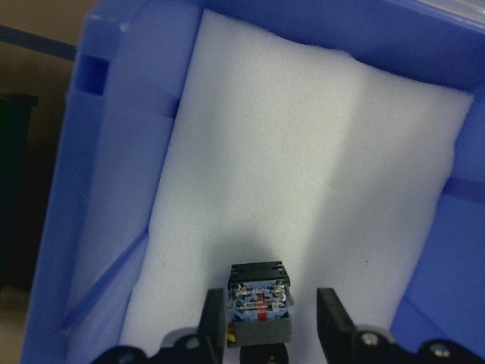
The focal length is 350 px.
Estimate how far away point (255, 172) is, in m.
0.22
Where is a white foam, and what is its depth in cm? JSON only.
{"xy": [308, 161], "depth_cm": 21.7}
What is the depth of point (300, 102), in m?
0.21
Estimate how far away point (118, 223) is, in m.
0.15
